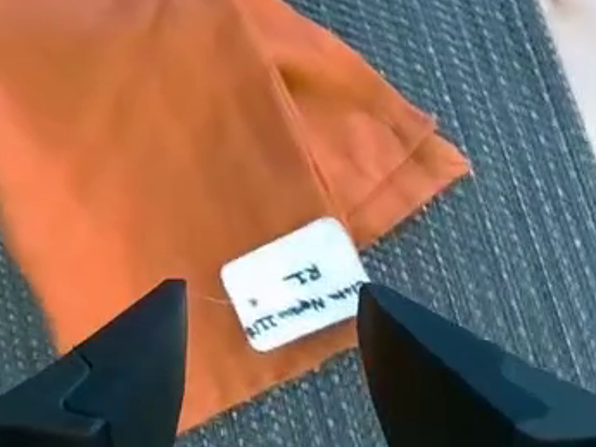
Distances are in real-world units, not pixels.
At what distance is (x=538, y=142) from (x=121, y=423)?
0.706 ft

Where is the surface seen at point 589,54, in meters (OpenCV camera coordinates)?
(0.116, -0.068, 0.238)

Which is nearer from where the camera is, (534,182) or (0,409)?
(0,409)

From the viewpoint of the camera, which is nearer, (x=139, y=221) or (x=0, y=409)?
(x=0, y=409)

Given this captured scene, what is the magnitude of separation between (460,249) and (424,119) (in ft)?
0.18

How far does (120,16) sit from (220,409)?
6.82 inches

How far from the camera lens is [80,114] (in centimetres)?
23.3

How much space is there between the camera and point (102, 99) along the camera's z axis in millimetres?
233

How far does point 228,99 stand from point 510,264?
130mm

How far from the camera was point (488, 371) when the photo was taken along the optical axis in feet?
0.24

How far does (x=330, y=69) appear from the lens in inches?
9.16

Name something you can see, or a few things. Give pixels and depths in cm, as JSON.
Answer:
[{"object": "small white tag", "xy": [291, 308], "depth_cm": 22.2}]

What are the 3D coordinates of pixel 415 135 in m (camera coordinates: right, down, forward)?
(0.047, -0.036, 0.236)

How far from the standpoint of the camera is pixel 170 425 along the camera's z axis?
0.09 metres

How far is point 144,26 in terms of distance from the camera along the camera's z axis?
23.4 centimetres

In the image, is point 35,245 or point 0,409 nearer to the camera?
point 0,409

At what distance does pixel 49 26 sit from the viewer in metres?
0.23

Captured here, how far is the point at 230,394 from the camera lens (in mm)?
224
